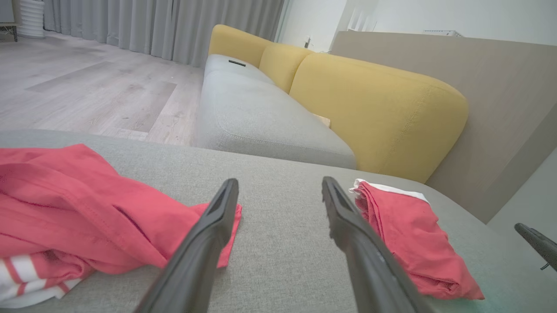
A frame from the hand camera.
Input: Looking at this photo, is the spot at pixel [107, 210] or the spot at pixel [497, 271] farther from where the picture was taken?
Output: the spot at pixel [497, 271]
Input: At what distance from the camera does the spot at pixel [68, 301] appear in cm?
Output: 14.8 centimeters
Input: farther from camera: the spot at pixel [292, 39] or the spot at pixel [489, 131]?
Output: the spot at pixel [292, 39]
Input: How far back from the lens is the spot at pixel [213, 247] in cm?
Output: 7.3 centimeters
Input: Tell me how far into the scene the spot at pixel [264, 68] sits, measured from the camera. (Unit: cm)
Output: 240.9 centimeters
